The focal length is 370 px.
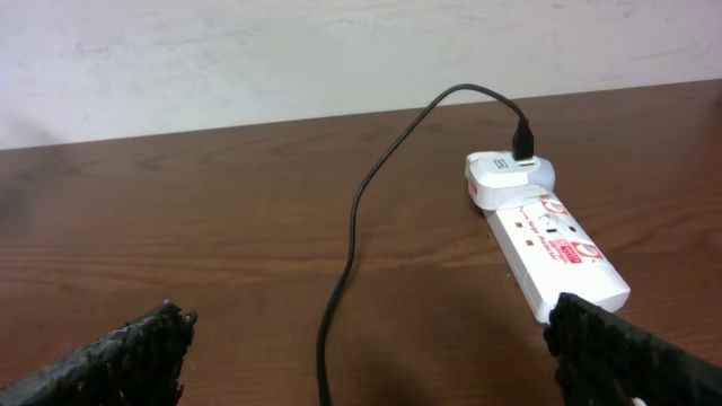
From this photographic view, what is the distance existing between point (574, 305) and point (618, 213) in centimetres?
32.7

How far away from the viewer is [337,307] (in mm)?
289

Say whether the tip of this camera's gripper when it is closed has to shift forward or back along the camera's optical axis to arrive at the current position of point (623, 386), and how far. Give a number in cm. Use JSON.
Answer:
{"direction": "back", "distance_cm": 2.6}

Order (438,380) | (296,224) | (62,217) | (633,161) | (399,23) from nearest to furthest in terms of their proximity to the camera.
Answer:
(438,380) < (296,224) < (633,161) < (62,217) < (399,23)

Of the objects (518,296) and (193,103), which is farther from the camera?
(193,103)

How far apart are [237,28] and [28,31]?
0.300m

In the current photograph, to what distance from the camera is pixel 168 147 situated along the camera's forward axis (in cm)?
57.2

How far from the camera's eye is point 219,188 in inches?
17.87

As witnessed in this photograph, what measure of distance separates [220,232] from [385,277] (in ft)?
0.603

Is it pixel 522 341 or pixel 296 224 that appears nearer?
pixel 522 341

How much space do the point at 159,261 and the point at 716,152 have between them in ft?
1.996

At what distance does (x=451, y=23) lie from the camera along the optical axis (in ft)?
1.718

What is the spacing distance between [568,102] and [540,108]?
0.049 meters

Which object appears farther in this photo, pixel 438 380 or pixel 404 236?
pixel 404 236

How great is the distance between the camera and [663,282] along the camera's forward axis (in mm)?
275

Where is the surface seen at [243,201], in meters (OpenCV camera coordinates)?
(-0.134, 0.000, 0.427)

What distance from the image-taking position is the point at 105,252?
1.228 feet

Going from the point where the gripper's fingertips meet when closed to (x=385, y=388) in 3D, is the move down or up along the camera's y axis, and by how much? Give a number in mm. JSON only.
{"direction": "down", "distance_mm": 84}

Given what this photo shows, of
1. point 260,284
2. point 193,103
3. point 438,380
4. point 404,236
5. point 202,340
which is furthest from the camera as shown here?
point 193,103

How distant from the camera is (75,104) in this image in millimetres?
586

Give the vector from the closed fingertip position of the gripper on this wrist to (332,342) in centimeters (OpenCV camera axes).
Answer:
(-1.8, 6.7, 16.9)

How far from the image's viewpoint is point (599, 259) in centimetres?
26.6

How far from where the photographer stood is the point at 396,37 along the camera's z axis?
53.4cm

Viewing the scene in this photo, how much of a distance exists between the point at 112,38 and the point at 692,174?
29.70 inches

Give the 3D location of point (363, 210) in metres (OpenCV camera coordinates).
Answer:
(0.006, 0.009, 0.389)

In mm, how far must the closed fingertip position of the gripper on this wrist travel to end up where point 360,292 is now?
207

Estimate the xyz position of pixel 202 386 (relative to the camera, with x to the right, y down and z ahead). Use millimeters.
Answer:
(-105, 125, 246)
